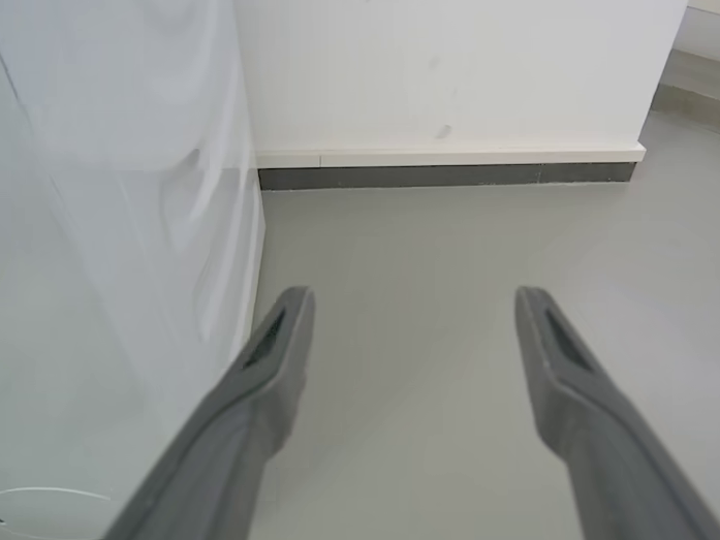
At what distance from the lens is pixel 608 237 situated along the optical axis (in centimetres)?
81.9

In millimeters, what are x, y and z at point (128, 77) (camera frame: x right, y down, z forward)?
(-132, -110, 303)

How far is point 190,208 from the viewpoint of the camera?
1.391 ft

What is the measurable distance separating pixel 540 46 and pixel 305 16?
0.361m

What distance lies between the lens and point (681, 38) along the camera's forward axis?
1.311 m

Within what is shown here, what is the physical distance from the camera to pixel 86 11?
0.821ft

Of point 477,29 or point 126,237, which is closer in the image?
point 126,237

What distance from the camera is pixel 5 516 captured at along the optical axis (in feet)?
1.367

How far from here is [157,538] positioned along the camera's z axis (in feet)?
0.208

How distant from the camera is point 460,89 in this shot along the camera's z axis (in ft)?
2.677

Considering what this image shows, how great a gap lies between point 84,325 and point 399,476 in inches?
14.50

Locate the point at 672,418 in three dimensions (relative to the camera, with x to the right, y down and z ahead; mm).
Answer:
(367, 175, 566)

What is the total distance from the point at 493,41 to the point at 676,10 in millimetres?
287

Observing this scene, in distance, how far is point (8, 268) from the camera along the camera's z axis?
0.245 metres

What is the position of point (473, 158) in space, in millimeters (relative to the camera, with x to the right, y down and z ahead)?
(199, -197, 883)

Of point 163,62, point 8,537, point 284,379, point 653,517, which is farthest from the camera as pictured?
point 8,537

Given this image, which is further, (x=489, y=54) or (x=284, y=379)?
(x=489, y=54)

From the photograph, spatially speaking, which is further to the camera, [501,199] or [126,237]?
[501,199]

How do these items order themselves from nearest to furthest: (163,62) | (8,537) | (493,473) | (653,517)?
1. (653,517)
2. (163,62)
3. (8,537)
4. (493,473)

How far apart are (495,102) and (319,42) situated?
0.296 meters

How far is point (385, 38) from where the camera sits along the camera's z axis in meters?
0.767

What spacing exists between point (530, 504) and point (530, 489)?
1.5cm

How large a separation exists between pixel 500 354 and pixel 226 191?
385 mm
